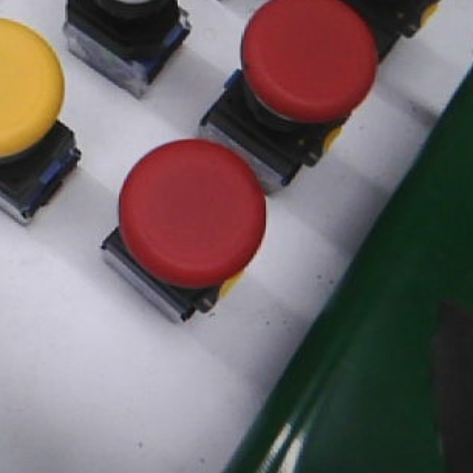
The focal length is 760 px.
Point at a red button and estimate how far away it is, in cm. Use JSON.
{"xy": [190, 195], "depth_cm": 19.2}
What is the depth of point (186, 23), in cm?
27.1
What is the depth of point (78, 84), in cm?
27.9
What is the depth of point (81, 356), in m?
0.252
